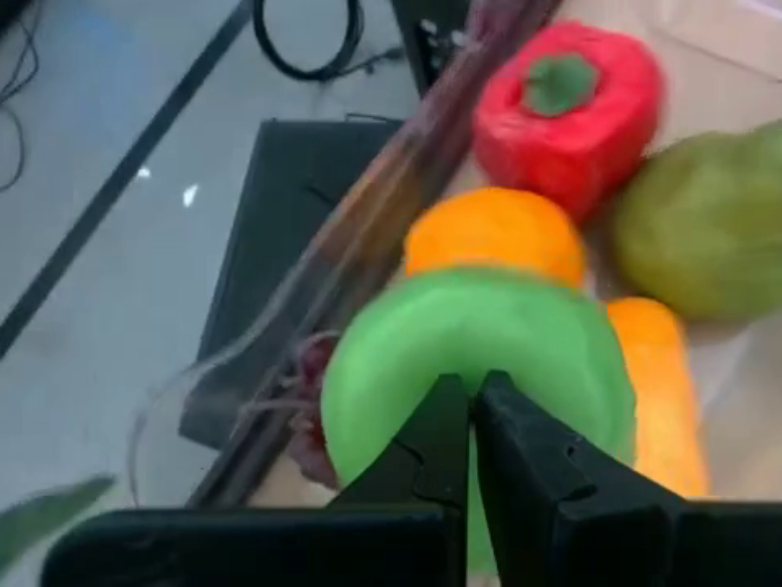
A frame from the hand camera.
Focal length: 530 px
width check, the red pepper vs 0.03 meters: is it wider yes
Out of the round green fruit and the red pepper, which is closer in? the round green fruit
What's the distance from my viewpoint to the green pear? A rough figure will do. 0.18 meters
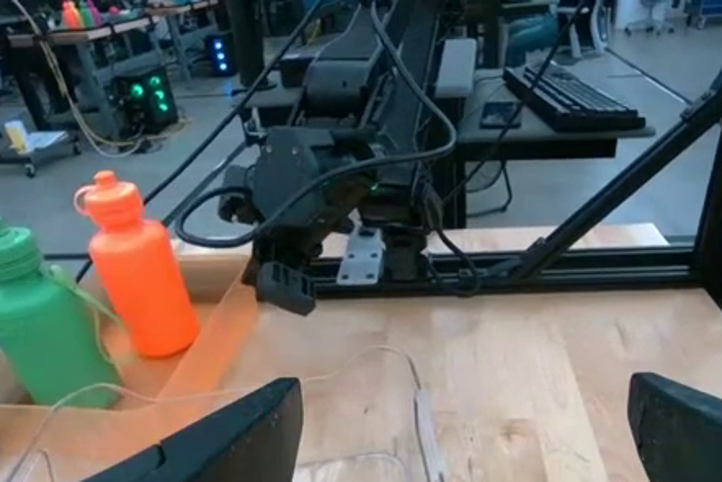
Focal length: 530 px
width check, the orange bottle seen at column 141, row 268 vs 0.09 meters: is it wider no
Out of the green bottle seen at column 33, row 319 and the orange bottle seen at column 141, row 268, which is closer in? the green bottle
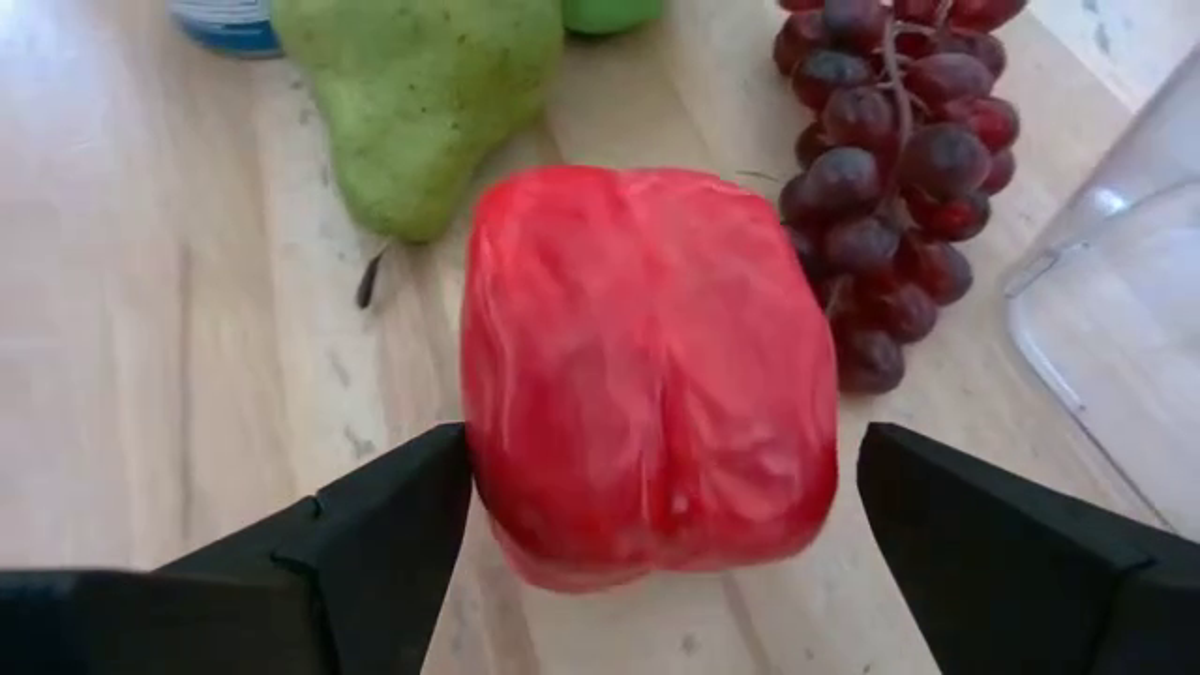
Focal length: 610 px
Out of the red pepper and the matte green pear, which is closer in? the red pepper
